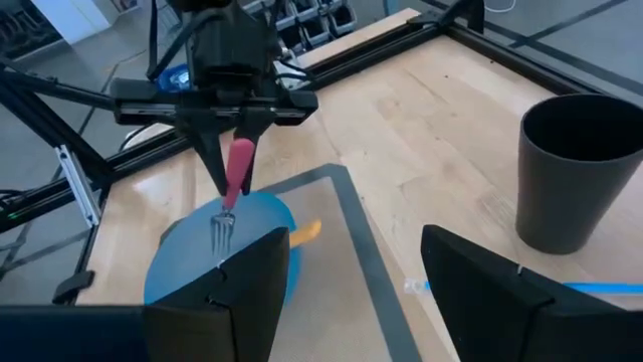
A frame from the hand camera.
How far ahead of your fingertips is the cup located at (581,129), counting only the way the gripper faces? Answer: 0.166 m in the pointing direction.
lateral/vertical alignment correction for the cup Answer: Slide 0.199 m to the right and 0.005 m up.
